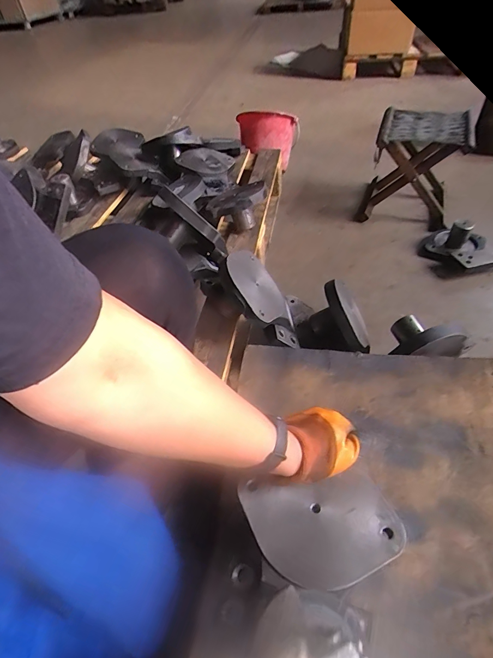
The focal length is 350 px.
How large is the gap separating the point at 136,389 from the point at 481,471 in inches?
17.26

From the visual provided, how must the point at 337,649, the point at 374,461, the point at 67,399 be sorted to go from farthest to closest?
the point at 374,461, the point at 337,649, the point at 67,399

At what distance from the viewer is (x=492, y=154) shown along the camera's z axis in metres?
1.300

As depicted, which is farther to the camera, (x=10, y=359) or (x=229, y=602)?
(x=229, y=602)

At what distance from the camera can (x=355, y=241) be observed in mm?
1032

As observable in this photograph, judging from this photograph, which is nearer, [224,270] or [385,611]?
[385,611]

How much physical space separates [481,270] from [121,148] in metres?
1.079

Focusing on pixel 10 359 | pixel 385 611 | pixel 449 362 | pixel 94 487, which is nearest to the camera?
pixel 10 359

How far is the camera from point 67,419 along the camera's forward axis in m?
0.222

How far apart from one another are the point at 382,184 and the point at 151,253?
99.3 cm

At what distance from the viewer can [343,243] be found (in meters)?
1.037

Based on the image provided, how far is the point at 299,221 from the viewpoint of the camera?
1.120 m

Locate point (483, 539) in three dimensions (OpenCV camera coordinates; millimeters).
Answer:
(268, 238, 398)

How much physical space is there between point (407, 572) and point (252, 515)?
19.4 cm

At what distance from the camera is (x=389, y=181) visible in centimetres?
103.4

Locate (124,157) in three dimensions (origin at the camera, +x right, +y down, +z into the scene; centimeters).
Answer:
(-37.2, -52.3, 107.5)

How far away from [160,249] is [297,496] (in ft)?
0.951

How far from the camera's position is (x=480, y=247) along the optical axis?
0.905 meters

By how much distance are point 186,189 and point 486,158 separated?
113.9cm

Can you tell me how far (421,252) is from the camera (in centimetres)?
97.4

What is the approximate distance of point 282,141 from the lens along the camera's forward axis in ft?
3.989

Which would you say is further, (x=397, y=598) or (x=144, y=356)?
(x=397, y=598)

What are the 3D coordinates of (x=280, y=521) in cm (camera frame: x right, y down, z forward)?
(3.5, 19.9, 36.5)
